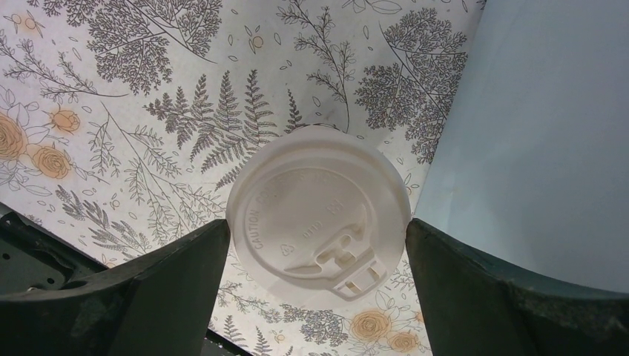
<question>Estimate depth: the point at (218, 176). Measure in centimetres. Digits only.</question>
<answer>26.2</answer>
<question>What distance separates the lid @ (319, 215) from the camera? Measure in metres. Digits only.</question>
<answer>0.143</answer>
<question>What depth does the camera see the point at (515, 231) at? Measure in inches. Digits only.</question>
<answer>5.5</answer>
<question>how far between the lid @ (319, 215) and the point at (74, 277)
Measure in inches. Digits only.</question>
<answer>10.9</answer>
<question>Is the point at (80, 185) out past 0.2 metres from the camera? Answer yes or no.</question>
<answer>Yes.</answer>
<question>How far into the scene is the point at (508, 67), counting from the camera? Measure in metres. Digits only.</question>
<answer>0.169</answer>
